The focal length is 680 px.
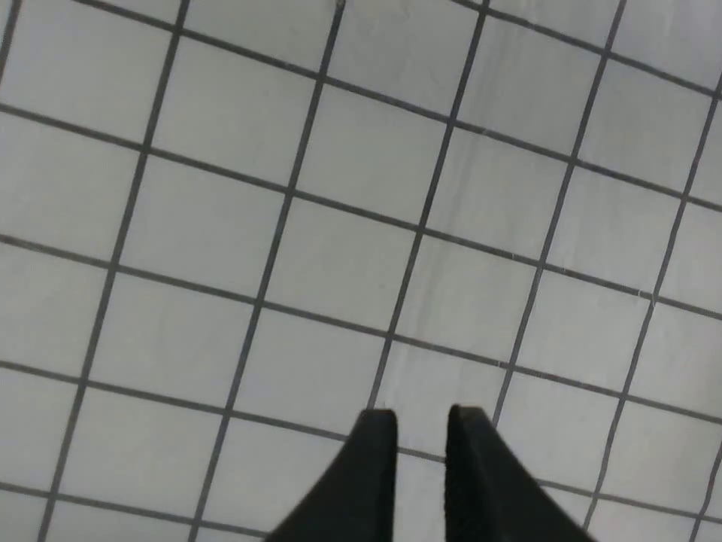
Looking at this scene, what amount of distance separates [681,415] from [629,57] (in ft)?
0.468

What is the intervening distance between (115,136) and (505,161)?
0.136 m

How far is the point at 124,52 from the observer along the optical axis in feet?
0.754

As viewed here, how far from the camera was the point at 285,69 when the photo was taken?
0.779 ft

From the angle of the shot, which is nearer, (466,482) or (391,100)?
(466,482)

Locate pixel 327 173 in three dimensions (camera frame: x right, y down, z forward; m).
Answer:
(-0.012, -0.035, 0.243)

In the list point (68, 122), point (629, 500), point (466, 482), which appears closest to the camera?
point (466, 482)

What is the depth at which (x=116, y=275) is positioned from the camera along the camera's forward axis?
9.33 inches

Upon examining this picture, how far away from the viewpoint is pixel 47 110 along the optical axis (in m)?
0.228

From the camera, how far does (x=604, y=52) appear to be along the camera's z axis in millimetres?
252

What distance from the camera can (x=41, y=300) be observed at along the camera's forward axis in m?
0.234

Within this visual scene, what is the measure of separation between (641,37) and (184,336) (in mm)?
201

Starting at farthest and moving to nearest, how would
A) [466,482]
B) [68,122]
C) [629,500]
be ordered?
1. [629,500]
2. [68,122]
3. [466,482]

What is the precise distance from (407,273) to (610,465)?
0.375ft

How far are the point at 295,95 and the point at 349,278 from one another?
0.067 meters

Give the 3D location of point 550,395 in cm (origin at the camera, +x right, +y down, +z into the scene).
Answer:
(7.4, 4.9, 26.2)

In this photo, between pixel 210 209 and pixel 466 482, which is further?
pixel 210 209

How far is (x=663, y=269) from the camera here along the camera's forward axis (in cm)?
26.2

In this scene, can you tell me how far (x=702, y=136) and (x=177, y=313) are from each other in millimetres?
209

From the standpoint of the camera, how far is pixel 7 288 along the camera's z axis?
233 millimetres

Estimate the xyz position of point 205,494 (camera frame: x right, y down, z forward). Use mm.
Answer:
(-56, 81, 248)

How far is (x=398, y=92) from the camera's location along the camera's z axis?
0.243 m

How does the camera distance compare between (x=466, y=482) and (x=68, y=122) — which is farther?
(x=68, y=122)
